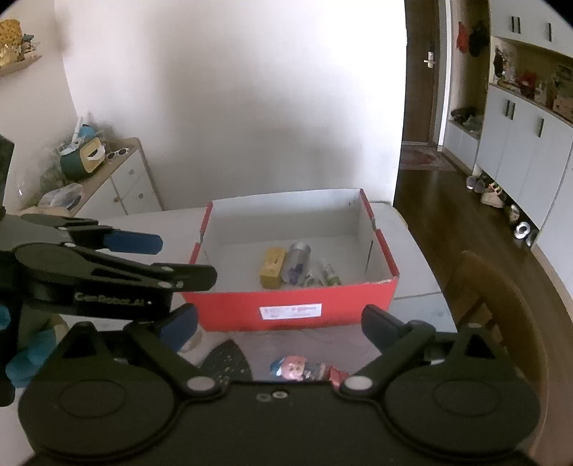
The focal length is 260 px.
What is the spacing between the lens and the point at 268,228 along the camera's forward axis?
521mm

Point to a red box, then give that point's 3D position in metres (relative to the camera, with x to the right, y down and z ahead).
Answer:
(287, 305), at (0.009, 0.078, 0.335)

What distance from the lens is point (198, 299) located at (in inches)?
13.00

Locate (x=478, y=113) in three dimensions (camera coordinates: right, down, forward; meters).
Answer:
(2.103, -1.375, 1.979)

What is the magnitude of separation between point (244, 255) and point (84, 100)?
1.296 meters

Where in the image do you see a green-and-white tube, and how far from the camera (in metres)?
(330, 272), 0.443 metres

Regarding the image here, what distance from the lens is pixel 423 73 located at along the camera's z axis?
82.91 inches

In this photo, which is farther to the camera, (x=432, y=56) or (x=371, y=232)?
(x=432, y=56)

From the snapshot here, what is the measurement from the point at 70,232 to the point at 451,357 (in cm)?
22.3

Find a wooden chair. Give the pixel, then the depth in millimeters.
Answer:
(501, 305), 358 millimeters

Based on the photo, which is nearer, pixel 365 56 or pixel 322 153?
pixel 365 56

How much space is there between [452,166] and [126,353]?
2.990 metres

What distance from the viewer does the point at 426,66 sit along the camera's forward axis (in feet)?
6.725

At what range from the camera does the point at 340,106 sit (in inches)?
42.03

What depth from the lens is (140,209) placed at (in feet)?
3.851

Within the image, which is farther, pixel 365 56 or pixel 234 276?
pixel 365 56

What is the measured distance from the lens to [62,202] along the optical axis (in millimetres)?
706

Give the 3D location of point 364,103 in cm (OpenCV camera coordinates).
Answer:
(38.5, -63.6, 105.0)

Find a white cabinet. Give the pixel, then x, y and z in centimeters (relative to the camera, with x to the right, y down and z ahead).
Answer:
(118,186), at (-70.1, -24.9, 99.3)

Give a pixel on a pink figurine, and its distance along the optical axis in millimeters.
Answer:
(295, 367), 316 millimeters

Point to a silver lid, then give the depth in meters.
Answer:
[300,247], 0.467 meters

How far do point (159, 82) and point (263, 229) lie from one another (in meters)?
0.985

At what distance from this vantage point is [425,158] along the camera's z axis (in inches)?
94.74
